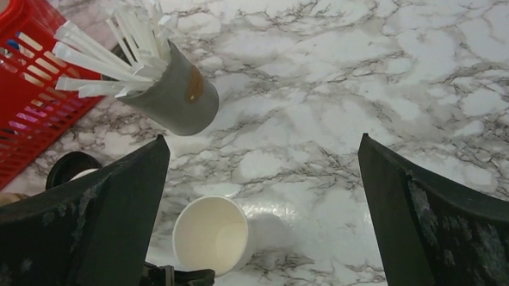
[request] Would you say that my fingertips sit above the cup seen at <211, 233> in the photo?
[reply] Yes.
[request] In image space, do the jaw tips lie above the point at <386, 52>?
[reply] No.
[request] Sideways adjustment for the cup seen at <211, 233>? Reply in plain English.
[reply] From here, 7.8 cm to the left.
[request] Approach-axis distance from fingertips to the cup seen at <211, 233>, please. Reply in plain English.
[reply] Estimated 7.3 cm.
